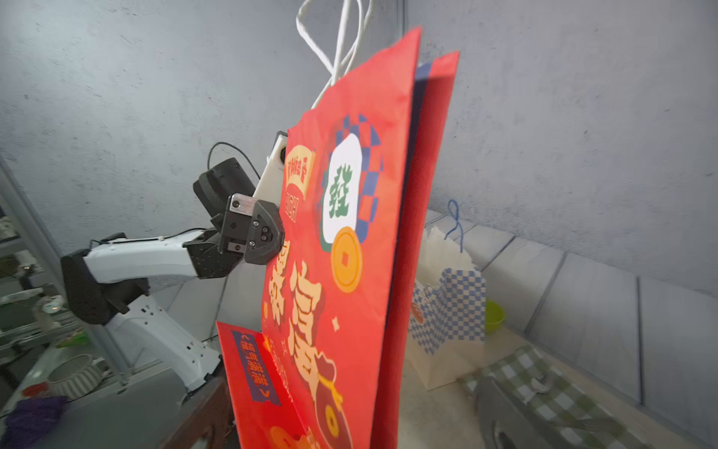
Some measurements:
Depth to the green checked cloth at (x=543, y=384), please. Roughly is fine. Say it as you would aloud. fifty-three centimetres
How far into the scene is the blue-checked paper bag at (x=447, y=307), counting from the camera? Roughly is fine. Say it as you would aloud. fifty-six centimetres
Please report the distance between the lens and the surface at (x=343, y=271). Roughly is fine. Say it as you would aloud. eleven centimetres
